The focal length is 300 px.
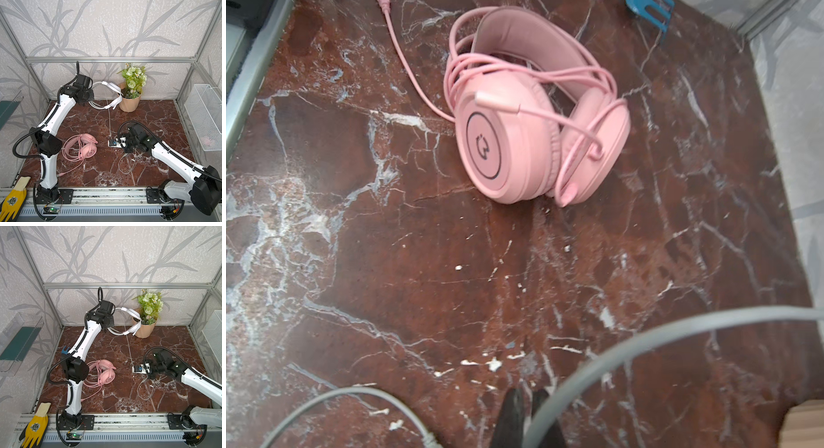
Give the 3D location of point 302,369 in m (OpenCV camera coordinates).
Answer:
(-0.154, 0.094, 0.204)

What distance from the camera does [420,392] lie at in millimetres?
227

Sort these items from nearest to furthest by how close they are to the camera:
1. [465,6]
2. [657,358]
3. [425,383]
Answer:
[425,383], [657,358], [465,6]

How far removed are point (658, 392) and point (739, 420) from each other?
0.381ft

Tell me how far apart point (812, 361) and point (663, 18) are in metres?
0.521

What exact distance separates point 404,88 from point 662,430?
1.331 feet

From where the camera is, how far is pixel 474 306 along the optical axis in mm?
261

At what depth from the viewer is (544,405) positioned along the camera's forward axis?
80mm

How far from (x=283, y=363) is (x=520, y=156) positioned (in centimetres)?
21.1

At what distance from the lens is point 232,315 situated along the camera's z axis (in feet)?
0.653

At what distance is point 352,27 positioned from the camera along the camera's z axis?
0.295 metres

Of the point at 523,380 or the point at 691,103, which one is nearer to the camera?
the point at 523,380

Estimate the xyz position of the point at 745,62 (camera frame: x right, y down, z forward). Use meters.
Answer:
(0.426, -0.292, 0.590)

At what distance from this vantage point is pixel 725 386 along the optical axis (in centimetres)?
34.0

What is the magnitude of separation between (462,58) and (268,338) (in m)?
0.242

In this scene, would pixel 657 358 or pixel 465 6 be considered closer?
pixel 657 358

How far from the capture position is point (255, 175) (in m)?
0.228

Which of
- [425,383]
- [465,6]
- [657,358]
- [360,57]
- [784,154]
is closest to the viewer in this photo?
[425,383]

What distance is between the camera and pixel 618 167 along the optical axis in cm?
37.7

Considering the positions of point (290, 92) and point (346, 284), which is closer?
point (346, 284)

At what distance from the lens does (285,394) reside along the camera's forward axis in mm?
197

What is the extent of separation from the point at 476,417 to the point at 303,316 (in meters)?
0.147

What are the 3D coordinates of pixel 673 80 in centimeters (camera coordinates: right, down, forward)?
(23.3, -21.2, 47.9)
